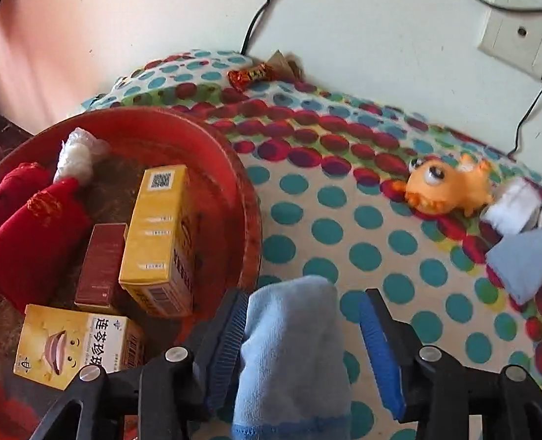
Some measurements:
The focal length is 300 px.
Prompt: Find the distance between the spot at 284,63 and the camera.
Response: 35.8 cm

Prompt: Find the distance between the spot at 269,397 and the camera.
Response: 11.9 cm

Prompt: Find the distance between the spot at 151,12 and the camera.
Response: 39.4 cm

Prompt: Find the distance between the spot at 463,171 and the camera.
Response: 21.0 cm

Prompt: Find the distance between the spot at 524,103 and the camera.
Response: 23.4 cm

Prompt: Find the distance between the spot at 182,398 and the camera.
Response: 6.5 cm

